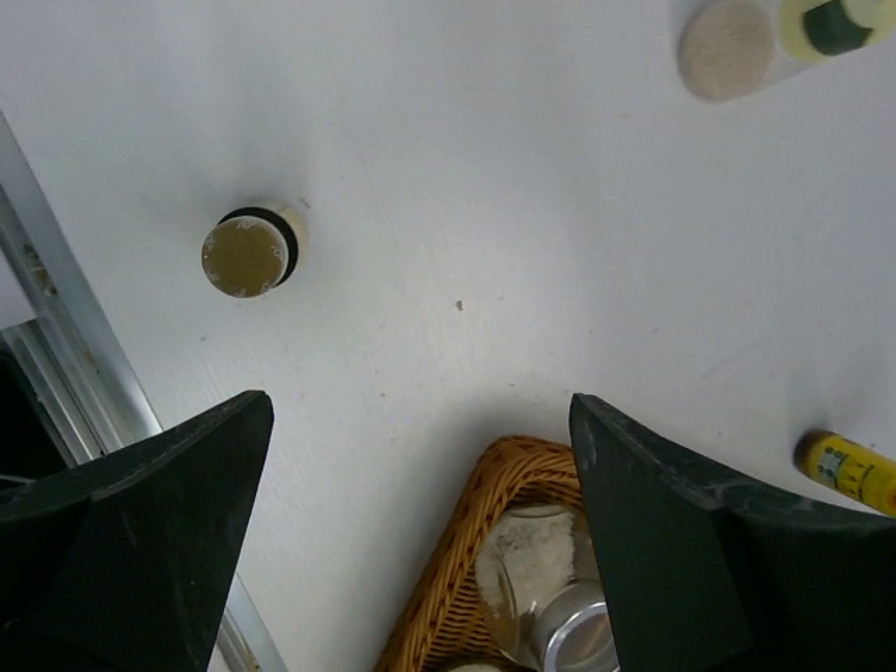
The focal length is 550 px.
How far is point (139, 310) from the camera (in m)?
0.328
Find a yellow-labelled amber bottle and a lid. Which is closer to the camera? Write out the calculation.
Yellow-labelled amber bottle: pixel (829, 458), depth ≈ 43.9 cm
Lid: pixel (570, 633), depth ≈ 31.1 cm
Compare the depths: 31.1 < 43.9
Closer to the camera: lid
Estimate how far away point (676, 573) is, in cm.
8.2
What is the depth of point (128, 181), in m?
0.311
